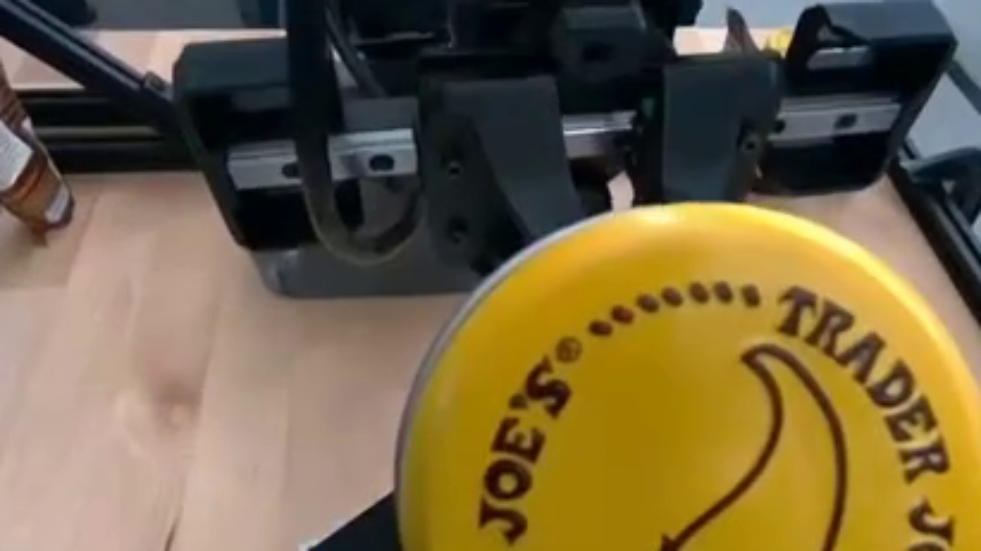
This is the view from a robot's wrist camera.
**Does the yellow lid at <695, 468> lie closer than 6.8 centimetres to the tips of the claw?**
yes

